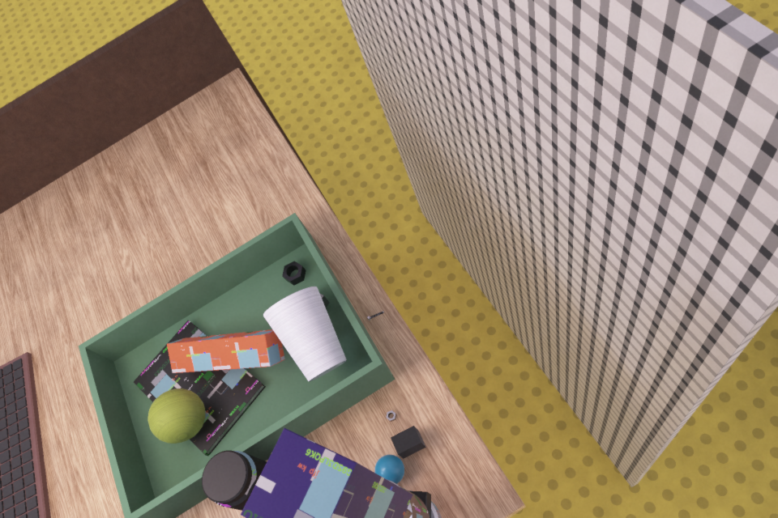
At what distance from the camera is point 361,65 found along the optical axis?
247.2 centimetres

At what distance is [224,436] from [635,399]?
68.7cm

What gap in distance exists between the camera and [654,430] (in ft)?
3.49

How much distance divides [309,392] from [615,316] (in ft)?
1.53

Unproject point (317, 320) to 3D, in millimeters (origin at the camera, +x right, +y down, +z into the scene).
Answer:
(-98, 84, 842)

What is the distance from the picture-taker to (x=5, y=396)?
40.67 inches

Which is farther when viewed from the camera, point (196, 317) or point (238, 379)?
point (196, 317)

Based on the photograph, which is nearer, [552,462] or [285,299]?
[285,299]

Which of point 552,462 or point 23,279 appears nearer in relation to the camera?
point 23,279

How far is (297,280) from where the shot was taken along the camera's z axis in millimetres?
997

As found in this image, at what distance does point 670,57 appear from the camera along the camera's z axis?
45.3 centimetres

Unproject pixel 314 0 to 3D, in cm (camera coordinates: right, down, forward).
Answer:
(-33.3, -115.1, 272.9)

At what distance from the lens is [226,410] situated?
3.019ft

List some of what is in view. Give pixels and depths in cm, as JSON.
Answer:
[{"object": "ball", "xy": [390, 468], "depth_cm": 80.0}, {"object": "cup", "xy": [306, 332], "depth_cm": 83.3}]

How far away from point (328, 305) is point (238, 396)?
0.19 m

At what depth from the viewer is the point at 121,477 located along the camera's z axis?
85.0 cm

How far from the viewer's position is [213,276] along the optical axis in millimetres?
986

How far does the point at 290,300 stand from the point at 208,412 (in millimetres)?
240
